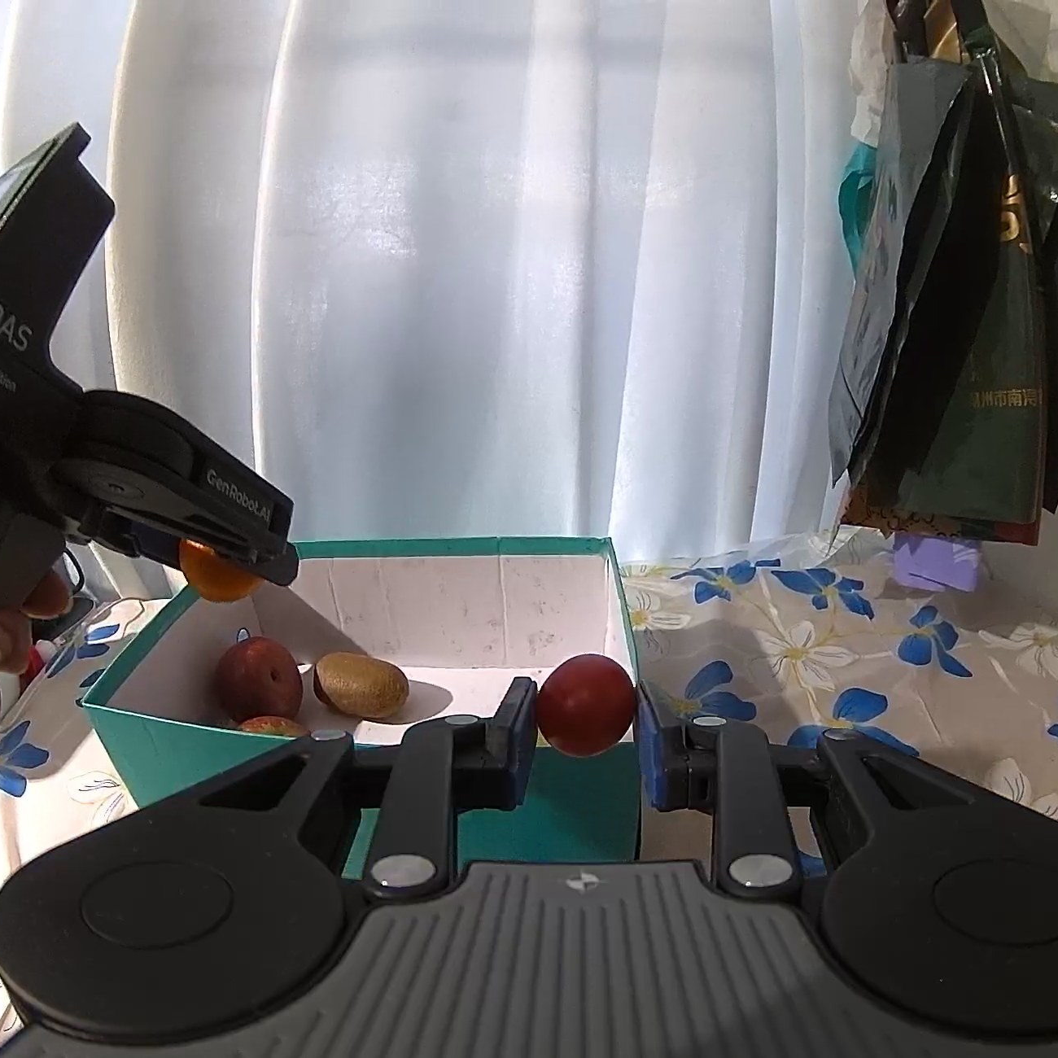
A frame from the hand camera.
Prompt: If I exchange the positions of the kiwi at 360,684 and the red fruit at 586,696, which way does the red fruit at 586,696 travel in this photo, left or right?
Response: Left

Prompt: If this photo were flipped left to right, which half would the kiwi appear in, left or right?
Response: Right

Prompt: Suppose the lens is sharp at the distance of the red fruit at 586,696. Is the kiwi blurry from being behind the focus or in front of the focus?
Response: Behind the focus

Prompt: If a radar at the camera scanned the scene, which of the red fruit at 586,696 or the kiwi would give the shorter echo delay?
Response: The red fruit

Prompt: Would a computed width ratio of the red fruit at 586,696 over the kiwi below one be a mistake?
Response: No

